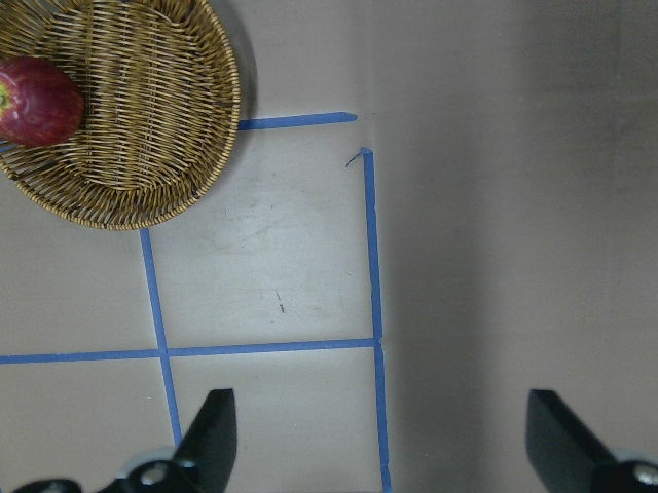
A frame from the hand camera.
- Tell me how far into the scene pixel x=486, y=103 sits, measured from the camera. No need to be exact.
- 0.45 m, roughly.
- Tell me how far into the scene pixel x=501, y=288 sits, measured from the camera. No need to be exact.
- 0.50 m, roughly.
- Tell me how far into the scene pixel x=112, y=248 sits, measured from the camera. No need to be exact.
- 0.51 m, roughly.
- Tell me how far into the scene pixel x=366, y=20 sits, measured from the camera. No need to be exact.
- 0.44 m, roughly.
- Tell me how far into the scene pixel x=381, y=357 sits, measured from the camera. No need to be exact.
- 0.53 m, roughly.
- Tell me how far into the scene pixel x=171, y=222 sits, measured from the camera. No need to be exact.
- 0.50 m, roughly.
